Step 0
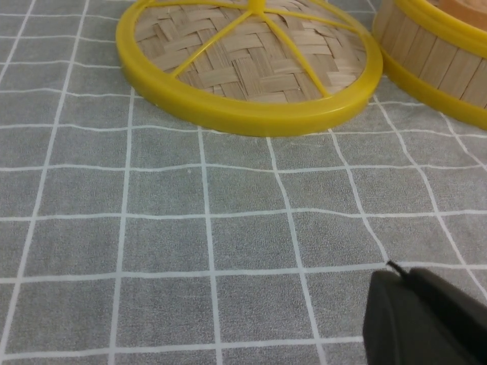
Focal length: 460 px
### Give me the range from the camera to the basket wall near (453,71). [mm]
344

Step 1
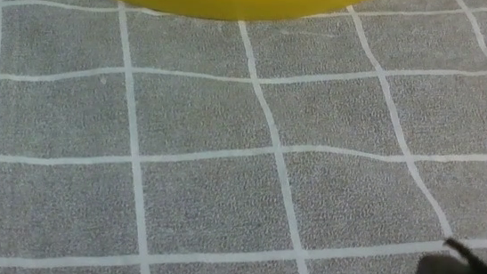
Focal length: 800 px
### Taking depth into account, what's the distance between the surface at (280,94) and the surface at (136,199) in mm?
72

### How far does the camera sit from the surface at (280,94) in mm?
288

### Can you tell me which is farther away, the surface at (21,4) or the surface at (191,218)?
surface at (21,4)

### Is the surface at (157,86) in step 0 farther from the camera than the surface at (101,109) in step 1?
Yes.

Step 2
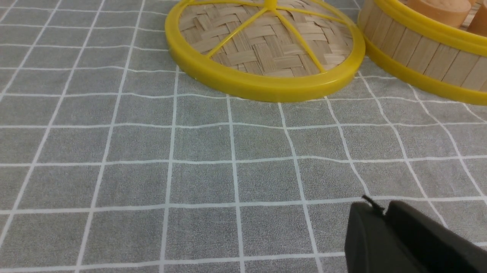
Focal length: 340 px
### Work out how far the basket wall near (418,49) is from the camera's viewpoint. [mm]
333

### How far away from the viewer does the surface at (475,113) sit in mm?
332

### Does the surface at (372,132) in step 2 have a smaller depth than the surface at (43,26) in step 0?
Yes.

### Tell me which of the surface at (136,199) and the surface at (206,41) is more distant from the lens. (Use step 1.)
surface at (206,41)

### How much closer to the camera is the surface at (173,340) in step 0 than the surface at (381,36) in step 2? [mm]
164

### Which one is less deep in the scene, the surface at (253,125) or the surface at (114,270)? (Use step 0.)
surface at (114,270)

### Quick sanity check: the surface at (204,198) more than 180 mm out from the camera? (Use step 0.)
Yes.

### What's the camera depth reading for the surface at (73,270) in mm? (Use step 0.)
219

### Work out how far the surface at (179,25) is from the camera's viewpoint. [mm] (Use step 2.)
353

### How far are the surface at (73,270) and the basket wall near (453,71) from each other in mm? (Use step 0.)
294

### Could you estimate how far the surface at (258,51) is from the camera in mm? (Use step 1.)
302

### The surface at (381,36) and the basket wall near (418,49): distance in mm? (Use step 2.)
45

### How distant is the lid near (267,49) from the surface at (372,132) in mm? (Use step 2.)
125

